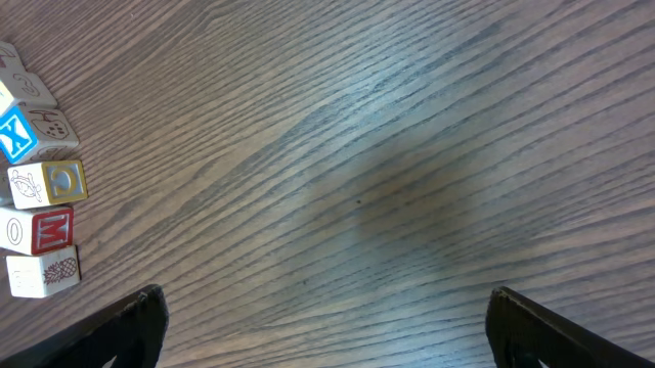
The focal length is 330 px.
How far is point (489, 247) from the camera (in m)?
0.193
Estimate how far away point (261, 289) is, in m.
0.229
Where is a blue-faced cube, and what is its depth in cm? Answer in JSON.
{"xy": [37, 134], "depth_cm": 22.0}
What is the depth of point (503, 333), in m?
0.087
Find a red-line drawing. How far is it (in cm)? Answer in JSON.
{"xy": [62, 269], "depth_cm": 24.7}
